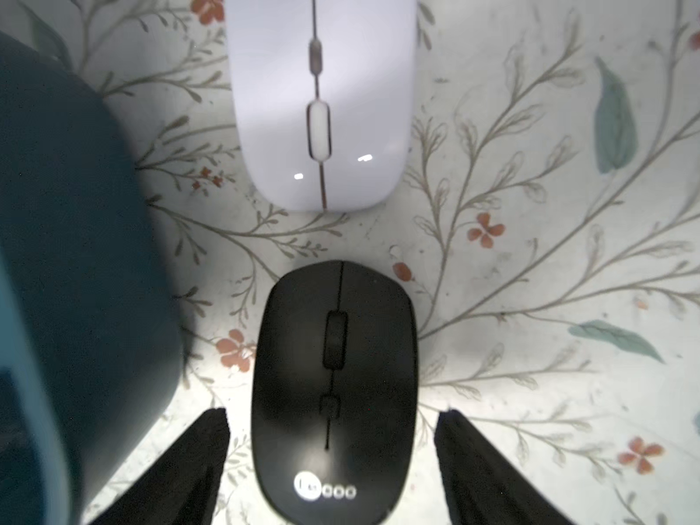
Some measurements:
Is a black mouse visible?
yes

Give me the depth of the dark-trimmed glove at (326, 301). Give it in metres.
dark-trimmed glove not visible

